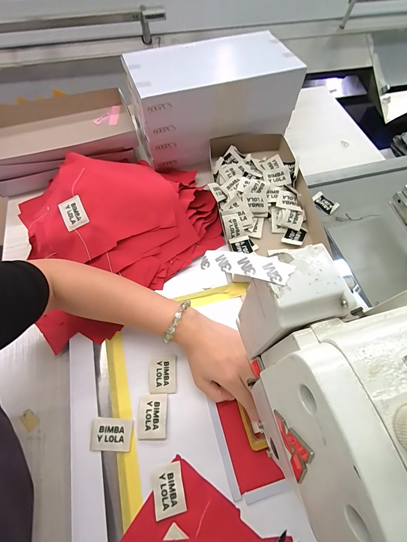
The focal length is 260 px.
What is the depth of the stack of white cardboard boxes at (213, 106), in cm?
54.4
